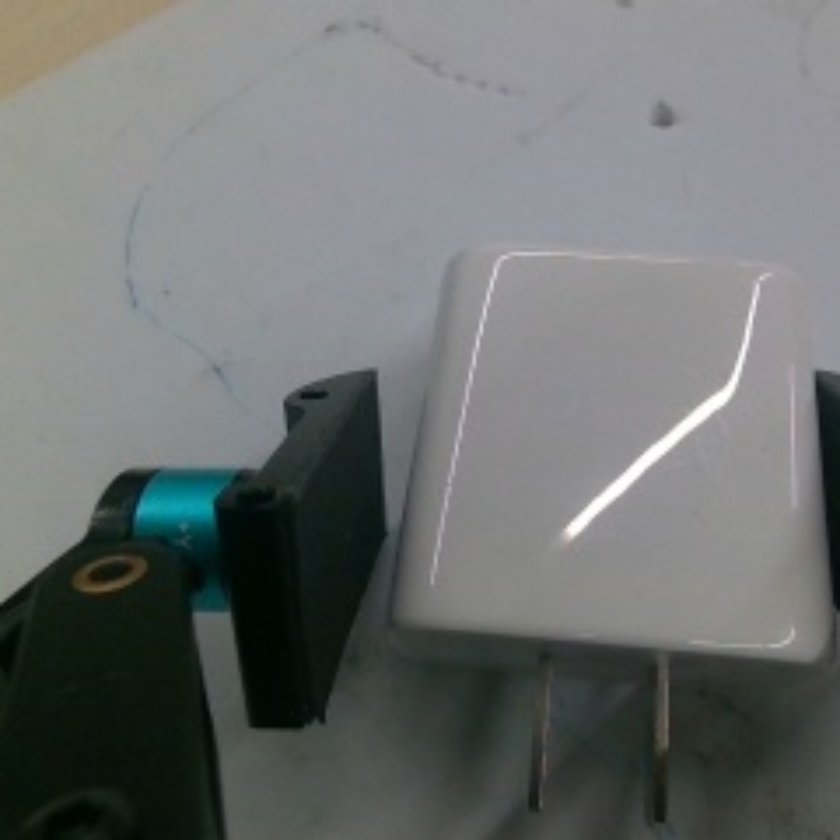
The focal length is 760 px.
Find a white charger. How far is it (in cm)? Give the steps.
Pixel: (614, 474)
Edge pixels: (404, 521), (824, 547)
Size in pixels = √((824 - 404)² + (547 - 521)²) = 421 px
Actual size ≈ 4.2 cm
Depth = focal length × actual size / size in pixels = 760 × 4.2 / 421 = 7.6 cm
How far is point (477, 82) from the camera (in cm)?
14.5
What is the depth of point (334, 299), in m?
0.123
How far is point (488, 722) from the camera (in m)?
0.095
